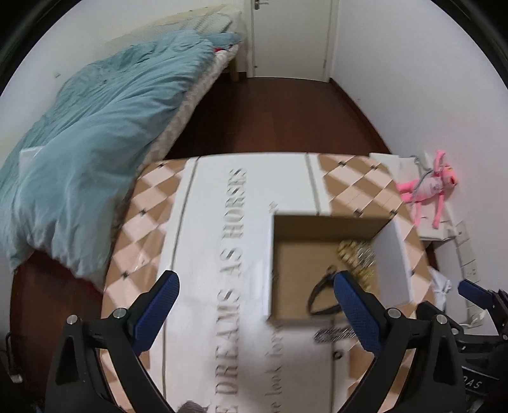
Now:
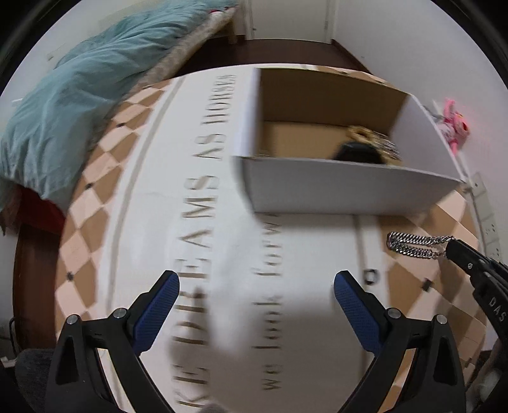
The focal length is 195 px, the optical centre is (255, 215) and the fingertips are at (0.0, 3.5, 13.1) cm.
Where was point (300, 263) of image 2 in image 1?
[293, 348]
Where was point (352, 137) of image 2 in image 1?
[340, 255]
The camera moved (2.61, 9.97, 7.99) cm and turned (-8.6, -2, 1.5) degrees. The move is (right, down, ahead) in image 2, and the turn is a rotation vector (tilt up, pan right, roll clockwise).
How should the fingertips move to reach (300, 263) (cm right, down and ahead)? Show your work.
Same point in image 1: (293, 348)
Lens distortion: too large to triangulate
Depth by eye ≈ 14.5 cm
Right of the camera ≈ 3.5 cm
Down from the camera ≈ 3.7 cm
From the fingertips = (right, down, depth) - fingertips = (3.5, 3.7, 14.5) - (0.0, 3.5, 13.1) = (3.5, 0.2, 1.4) cm
If I closed now, would that point be between the fingertips? maybe
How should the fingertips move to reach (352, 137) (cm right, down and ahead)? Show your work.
Same point in image 1: (340, 255)
Lens distortion: too large to triangulate
Depth by eye ≈ 18.7 cm
Right of the camera ≈ 11.0 cm
Down from the camera ≈ -8.8 cm
From the fingertips = (right, down, depth) - fingertips = (11.0, -8.8, 18.7) - (0.0, 3.5, 13.1) = (11.0, -12.3, 5.6) cm
If I closed now, would that point be between the fingertips? no
